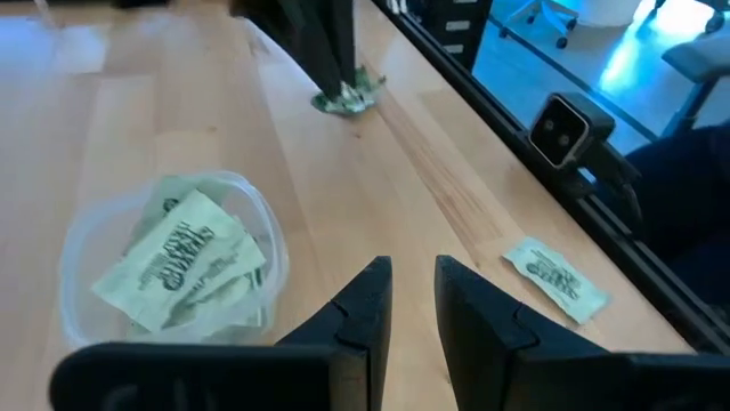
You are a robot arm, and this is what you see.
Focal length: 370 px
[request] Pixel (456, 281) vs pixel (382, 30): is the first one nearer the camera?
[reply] Yes.
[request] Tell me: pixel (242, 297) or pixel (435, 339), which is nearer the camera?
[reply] Pixel (242, 297).
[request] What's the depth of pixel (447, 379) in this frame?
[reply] About 0.184 m.
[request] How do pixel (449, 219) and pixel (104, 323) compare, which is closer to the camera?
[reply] Pixel (104, 323).
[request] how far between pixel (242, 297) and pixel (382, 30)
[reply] About 0.410 m.
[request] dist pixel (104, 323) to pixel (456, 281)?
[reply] About 0.145 m.
